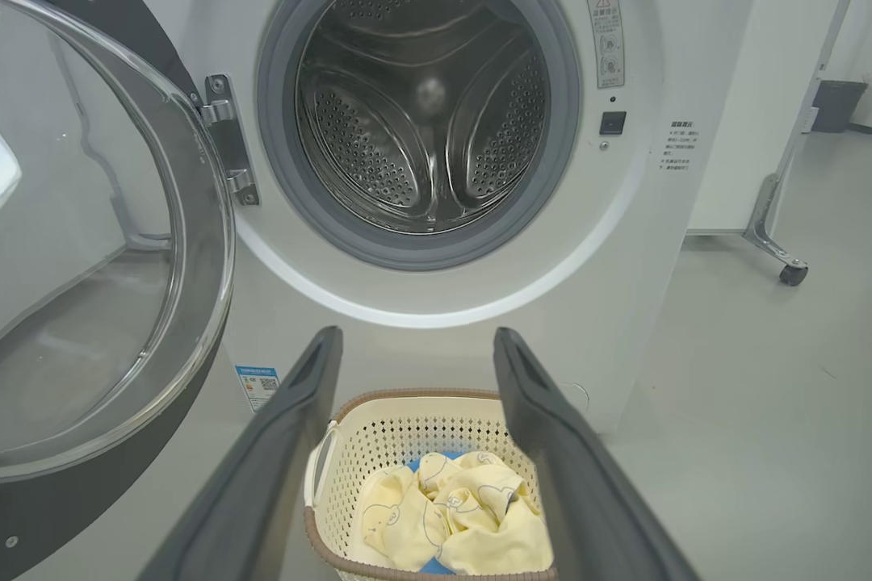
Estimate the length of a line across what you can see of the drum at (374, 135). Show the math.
Real size ~ 33.0 cm
Edge pixels: (261, 135), (576, 135)
Size in pixels = 576 - 261 = 315 px
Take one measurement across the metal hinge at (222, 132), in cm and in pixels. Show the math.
Real size ~ 13.6 cm
Edge pixels: (209, 76), (240, 203)
Size in pixels = sqrt((240 - 209)**2 + (203 - 76)**2) = 131 px
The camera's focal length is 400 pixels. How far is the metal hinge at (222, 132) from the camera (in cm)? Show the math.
Depth = focal length * real size / size in pixels = 400 * 13.6 / 131 = 41.5 cm
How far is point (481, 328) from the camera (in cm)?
51.5
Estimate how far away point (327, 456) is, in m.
0.471
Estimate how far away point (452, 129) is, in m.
0.709
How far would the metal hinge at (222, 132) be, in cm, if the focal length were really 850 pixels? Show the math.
Depth = focal length * real size / size in pixels = 850 * 13.6 / 131 = 88.2 cm
